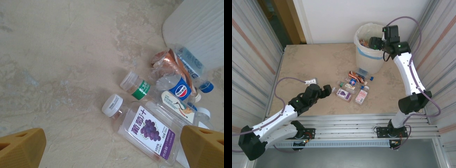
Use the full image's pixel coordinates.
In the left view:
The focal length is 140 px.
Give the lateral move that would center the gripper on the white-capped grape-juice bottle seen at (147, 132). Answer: right 6.1 cm
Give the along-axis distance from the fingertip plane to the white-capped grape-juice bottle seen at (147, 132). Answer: 10.4 cm
